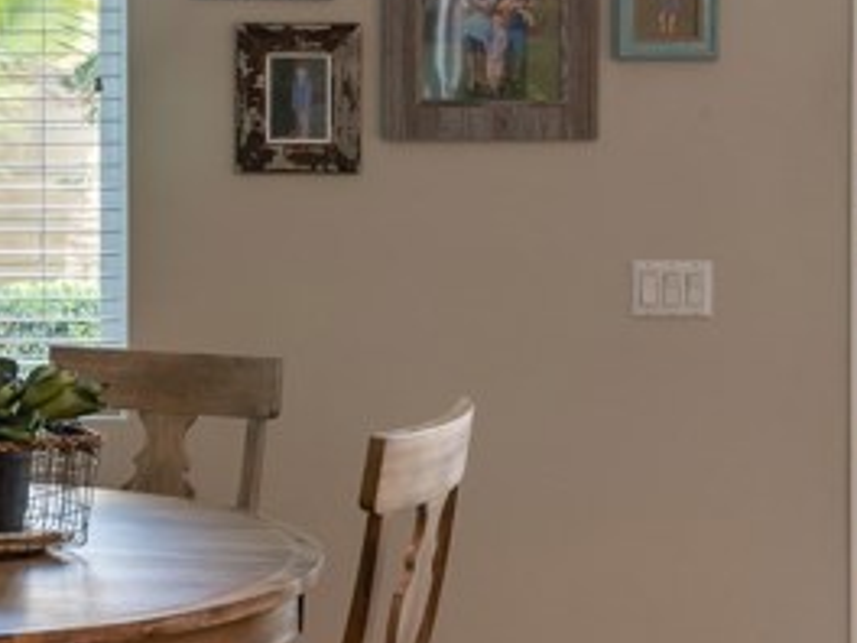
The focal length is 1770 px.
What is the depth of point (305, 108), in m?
3.396
